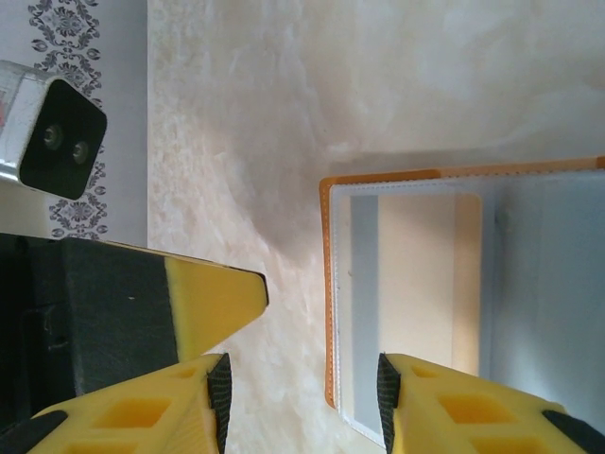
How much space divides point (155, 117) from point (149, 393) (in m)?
0.385

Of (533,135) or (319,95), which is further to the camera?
(319,95)

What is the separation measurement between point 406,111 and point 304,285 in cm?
10.0

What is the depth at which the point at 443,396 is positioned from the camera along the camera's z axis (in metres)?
0.069

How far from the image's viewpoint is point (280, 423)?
0.229 metres

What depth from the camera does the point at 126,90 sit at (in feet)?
1.635

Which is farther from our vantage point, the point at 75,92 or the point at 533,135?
the point at 75,92

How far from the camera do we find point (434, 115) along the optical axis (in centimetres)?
12.1

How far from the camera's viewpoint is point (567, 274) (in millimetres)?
83

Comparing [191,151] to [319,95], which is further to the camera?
[191,151]

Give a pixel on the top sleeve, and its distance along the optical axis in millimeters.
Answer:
[416,284], 116 millimeters

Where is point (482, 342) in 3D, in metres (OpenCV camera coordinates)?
(0.049, 0.030, 0.100)

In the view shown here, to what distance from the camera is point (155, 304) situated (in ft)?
0.384

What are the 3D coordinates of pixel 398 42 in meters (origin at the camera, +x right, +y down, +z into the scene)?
(0.034, -0.066, 0.130)

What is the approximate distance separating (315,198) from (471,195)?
8.8cm

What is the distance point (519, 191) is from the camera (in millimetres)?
91

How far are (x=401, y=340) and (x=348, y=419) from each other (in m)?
0.049

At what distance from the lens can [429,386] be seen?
7.1 centimetres
